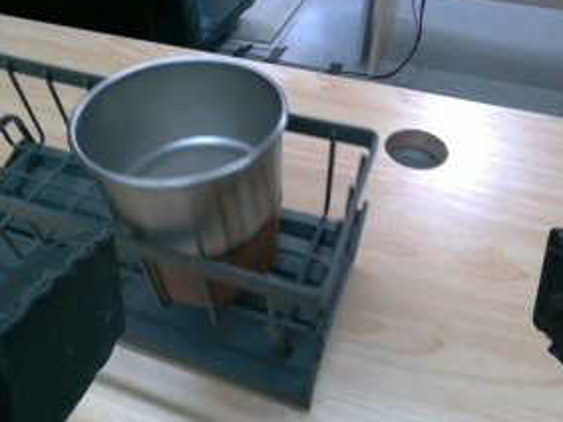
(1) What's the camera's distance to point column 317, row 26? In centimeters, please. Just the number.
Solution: 200.1
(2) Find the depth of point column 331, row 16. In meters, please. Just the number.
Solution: 2.063
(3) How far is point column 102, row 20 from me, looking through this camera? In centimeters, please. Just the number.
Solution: 135.2
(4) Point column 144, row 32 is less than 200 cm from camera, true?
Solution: yes
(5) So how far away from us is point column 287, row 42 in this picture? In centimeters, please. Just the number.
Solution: 189.8
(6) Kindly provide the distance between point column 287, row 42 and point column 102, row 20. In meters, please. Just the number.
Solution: 0.811
